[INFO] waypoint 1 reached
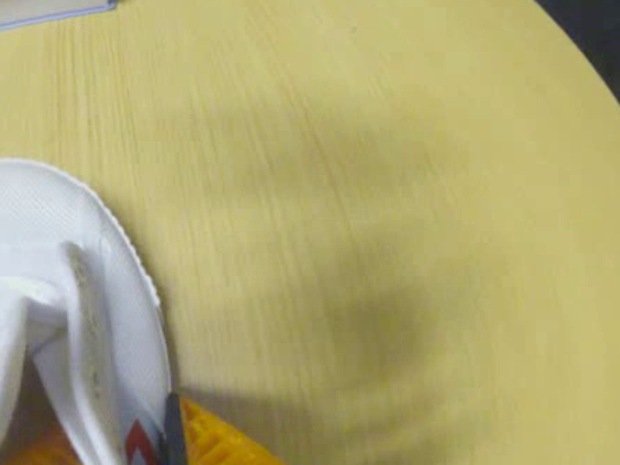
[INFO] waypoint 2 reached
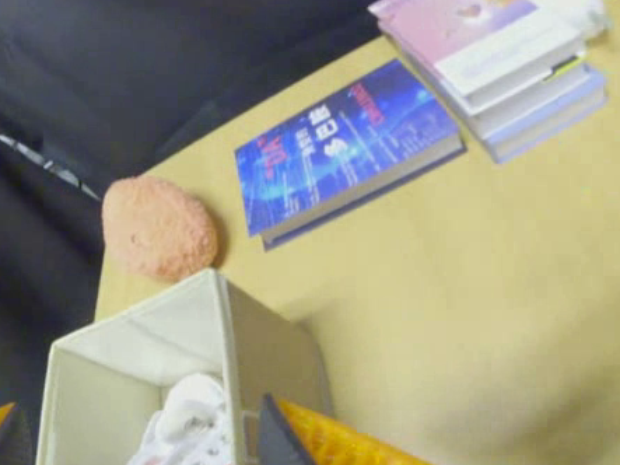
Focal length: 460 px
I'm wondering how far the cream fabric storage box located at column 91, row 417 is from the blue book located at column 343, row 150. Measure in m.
About 0.413m.
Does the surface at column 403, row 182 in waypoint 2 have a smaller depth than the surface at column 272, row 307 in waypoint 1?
No.
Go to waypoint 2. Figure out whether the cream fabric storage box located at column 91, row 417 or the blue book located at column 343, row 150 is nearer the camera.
The cream fabric storage box.
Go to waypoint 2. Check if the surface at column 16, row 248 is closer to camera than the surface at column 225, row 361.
No.
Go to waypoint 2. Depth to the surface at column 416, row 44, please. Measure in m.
About 0.473m.
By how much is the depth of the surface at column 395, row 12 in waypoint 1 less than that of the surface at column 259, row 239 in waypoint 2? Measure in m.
0.246m.
